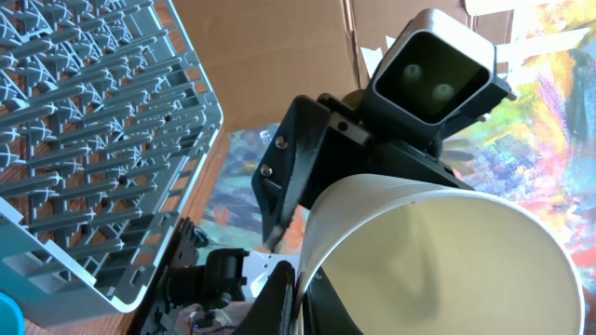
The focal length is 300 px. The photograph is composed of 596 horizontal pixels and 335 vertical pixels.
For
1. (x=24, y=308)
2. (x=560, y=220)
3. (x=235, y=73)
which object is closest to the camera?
(x=24, y=308)

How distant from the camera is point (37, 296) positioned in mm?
308

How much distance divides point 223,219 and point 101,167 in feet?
2.604

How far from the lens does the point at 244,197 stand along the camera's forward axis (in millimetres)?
1131

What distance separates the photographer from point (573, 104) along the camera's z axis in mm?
924

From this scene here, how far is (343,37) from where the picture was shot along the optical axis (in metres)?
0.808

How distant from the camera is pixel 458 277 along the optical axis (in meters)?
0.123

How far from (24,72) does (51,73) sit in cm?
4.5

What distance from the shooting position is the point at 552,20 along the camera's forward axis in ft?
2.616

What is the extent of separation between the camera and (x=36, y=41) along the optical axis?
365mm

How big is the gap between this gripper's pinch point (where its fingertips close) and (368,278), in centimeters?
6.0

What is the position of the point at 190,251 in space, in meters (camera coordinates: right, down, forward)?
(-0.219, 0.168, 0.608)

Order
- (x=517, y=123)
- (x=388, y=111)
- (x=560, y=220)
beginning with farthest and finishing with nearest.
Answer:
(x=560, y=220) > (x=517, y=123) > (x=388, y=111)

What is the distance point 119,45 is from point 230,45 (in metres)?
0.332

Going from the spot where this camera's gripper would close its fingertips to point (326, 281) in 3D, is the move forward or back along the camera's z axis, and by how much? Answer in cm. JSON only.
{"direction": "back", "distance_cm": 1.7}

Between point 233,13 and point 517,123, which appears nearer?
point 233,13

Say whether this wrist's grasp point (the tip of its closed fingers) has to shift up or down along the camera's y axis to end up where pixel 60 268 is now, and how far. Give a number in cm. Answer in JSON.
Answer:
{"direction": "down", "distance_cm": 6.1}

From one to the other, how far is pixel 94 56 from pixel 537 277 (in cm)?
58.4

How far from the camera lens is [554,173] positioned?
105.3cm

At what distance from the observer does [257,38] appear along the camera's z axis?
2.642ft

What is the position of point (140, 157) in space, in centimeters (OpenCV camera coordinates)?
(-27.3, -1.8, 51.9)

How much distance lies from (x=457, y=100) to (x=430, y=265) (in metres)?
0.082

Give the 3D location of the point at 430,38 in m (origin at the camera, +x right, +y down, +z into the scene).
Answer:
(0.059, -0.058, 0.135)

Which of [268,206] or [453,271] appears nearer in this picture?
[453,271]

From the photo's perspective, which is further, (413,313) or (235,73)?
(235,73)

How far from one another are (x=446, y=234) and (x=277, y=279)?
8.2cm

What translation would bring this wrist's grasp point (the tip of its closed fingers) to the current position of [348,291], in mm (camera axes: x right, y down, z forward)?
(24, 23, 43)
